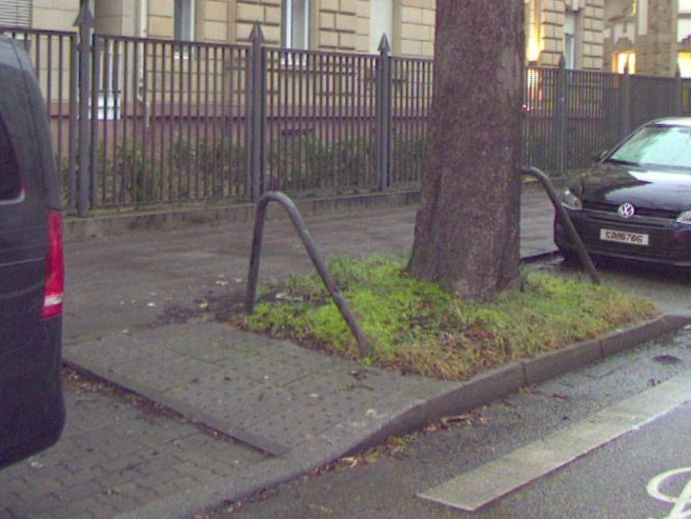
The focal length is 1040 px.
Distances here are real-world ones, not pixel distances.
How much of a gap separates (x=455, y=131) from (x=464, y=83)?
319 mm

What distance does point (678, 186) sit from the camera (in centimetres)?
986

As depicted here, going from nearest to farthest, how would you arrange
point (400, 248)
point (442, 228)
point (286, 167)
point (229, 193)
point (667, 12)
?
1. point (442, 228)
2. point (400, 248)
3. point (229, 193)
4. point (286, 167)
5. point (667, 12)

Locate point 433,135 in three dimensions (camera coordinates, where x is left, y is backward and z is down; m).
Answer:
(-0.61, -7.51, -0.85)

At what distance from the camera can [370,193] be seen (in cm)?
1353

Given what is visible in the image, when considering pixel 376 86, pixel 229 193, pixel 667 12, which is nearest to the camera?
pixel 229 193

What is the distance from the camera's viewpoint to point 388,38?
13.9 metres

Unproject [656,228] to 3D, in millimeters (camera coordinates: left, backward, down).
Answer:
(-2691, -9761, -288)

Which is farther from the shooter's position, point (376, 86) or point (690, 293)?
point (376, 86)

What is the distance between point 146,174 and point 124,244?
1.41m

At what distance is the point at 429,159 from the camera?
7.40 metres

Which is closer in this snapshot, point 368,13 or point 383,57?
point 383,57

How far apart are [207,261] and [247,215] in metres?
2.93

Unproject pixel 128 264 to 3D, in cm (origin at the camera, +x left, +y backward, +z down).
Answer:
(178, -854, 5)

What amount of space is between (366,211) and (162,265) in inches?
197

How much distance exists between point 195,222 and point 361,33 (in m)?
12.9

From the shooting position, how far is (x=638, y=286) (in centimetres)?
942

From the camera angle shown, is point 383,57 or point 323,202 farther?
point 383,57

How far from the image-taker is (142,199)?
10.6m

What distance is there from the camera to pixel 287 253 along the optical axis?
954 centimetres

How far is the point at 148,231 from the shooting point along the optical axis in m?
10.5

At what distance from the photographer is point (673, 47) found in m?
42.0

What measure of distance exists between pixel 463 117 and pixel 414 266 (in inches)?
43.2
